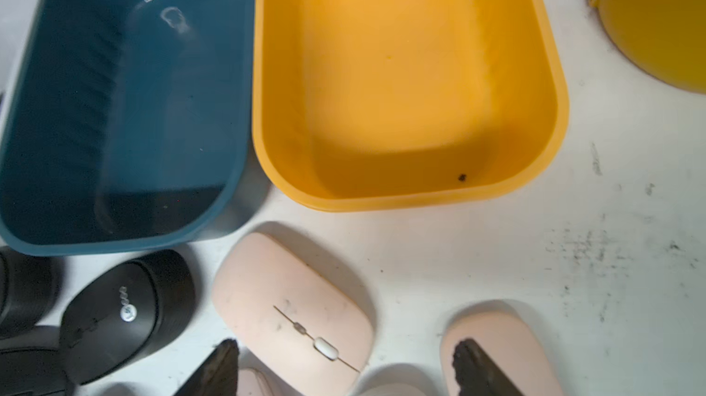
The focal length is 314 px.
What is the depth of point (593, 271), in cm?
19.1
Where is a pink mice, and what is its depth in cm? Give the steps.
Position in the image: (294, 311)
Opposite edges: (222, 264), (360, 373)
Size in the image = sqrt((360 - 222)^2 + (373 - 264)^2) = 176 px
Actual size ≈ 10.6 cm
Distance from the camera = focal length * actual size / size in the image = 314 * 10.6 / 176 = 18.9 cm
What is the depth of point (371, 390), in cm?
18.1
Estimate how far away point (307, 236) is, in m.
0.22
